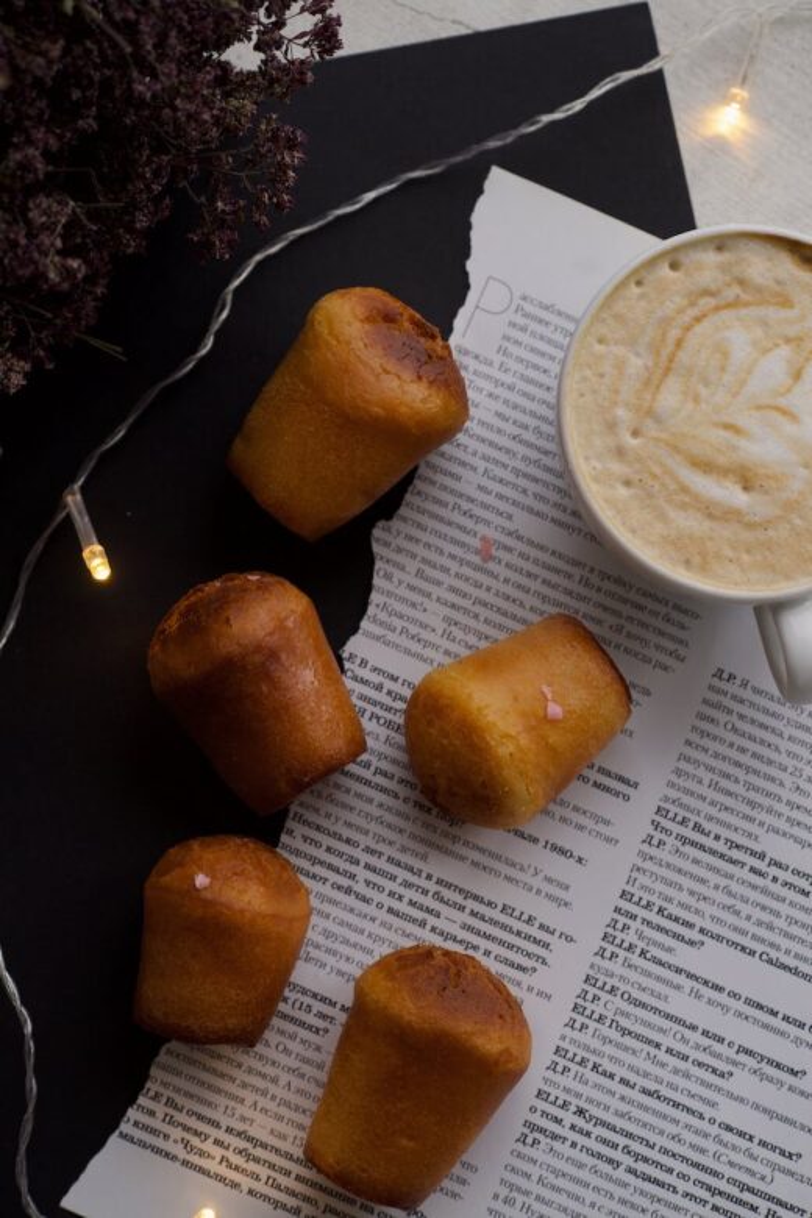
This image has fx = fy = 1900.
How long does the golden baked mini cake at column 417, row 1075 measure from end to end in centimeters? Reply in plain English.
About 6.3 centimeters.
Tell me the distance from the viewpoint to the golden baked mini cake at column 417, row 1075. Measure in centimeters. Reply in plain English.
Depth: 45.1 centimeters.
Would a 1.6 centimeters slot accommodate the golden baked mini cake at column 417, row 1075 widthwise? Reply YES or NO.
NO
